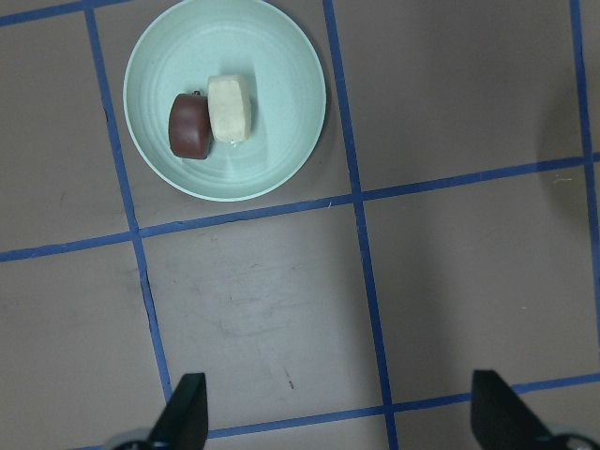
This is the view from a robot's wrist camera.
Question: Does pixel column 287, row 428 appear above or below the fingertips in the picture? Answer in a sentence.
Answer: Pixel column 287, row 428 appears below the fingertips in the picture.

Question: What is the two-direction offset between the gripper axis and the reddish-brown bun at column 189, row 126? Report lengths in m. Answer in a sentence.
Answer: In gripper coordinates, pointing the fingers straight at the reddish-brown bun at column 189, row 126 calls for a shift of 0.120 m left and 0.126 m up.

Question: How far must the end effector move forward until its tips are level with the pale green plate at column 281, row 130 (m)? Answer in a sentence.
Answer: The axial distance from the jaws to the pale green plate at column 281, row 130 is 0.303 m.

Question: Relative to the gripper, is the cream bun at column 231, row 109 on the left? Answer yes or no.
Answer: Yes

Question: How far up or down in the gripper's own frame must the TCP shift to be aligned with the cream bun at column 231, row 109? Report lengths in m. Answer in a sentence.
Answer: The up/down move of the end effector in its own frame that lines it up with the cream bun at column 231, row 109 is 0.141 m up.

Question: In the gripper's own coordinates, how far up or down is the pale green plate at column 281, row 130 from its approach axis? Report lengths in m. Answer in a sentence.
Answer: The up/down offset of the pale green plate at column 281, row 130 from the tool axis, in the tool frame, is 0.125 m up.

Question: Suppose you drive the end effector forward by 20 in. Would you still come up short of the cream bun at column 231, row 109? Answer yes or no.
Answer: No

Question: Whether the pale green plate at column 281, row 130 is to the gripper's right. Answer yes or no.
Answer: No

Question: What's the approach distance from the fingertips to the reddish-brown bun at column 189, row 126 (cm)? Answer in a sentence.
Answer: The along-axis distance from the fingertips to the reddish-brown bun at column 189, row 126 works out to 26.6 cm.

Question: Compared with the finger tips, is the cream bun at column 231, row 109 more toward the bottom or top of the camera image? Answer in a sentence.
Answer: The cream bun at column 231, row 109 is nearer the top of the camera image than the finger tips.

